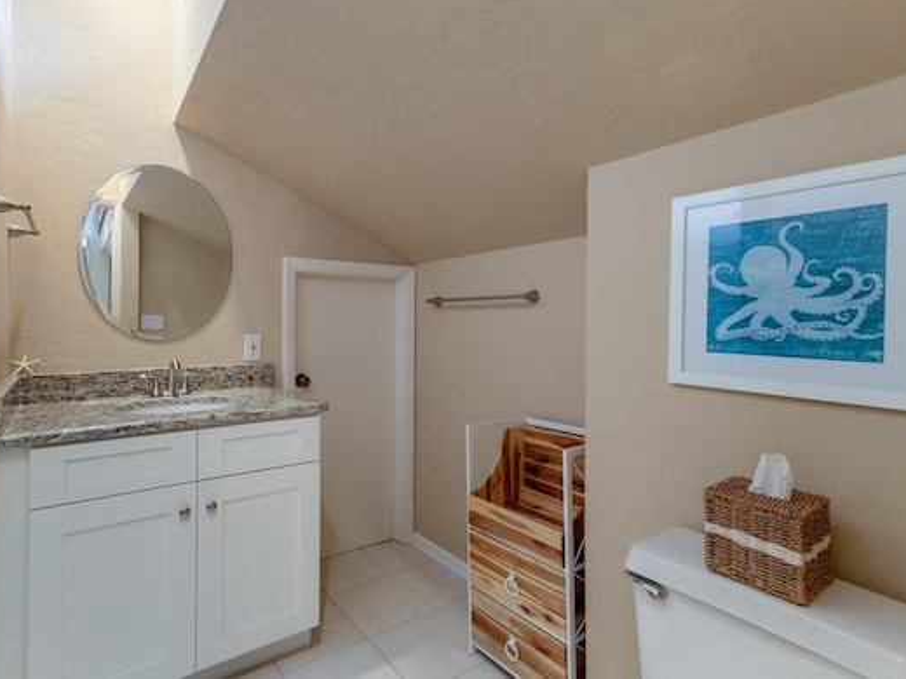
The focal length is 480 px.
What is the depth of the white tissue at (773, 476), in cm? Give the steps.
Endpoints: (771, 453), (771, 498)
Physical span ≈ 9.2 cm
Span in pixels = 498 - 453 = 45 px
Depth = focal length * physical span / span in pixels = 480 * 9.2 / 45 = 98.1 cm
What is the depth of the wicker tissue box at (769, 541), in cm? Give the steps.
Endpoints: (703, 540), (832, 540)
Physical span ≈ 24.8 cm
Span in pixels = 832 - 703 = 129 px
Depth = focal length * physical span / span in pixels = 480 * 24.8 / 129 = 92.3 cm
